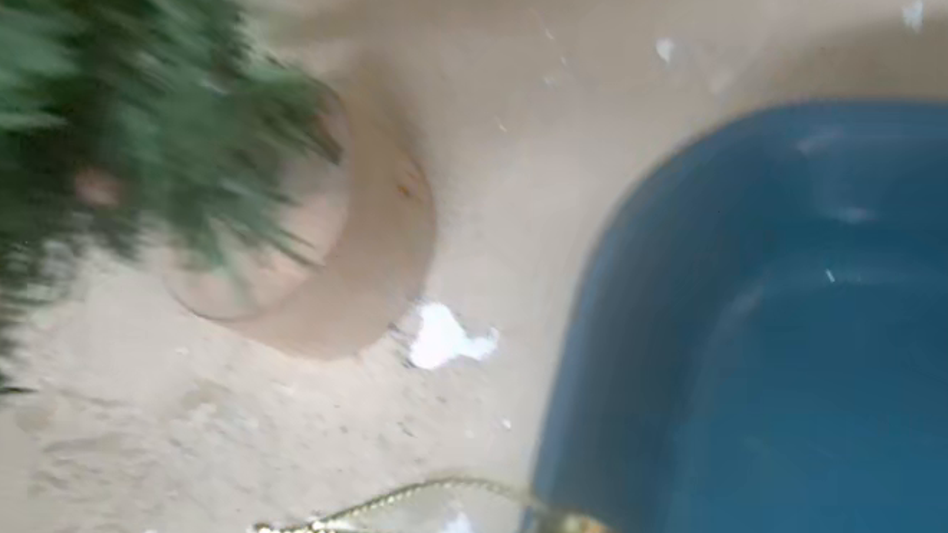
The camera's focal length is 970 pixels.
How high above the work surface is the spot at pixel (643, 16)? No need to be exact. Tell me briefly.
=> Its height is 0 cm.
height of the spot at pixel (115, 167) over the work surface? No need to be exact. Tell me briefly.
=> It's 18 cm up.
